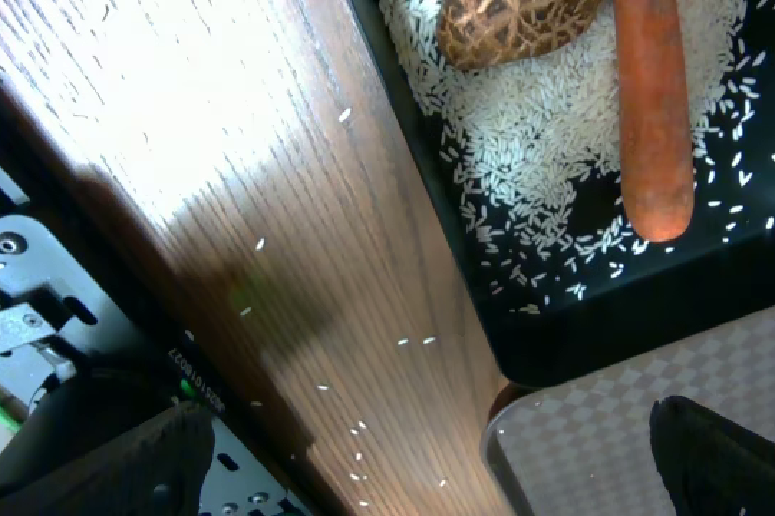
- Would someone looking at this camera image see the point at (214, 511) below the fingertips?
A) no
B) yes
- B
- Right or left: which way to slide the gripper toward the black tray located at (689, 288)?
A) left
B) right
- B
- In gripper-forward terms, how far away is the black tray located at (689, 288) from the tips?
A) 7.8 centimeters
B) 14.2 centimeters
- B
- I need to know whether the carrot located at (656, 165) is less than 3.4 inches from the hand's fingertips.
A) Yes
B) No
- B
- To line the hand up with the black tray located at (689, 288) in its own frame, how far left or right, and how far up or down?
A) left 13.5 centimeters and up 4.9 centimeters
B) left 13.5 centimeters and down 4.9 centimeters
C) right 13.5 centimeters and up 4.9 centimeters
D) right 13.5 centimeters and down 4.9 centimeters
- D
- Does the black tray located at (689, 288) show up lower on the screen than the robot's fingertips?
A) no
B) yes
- A
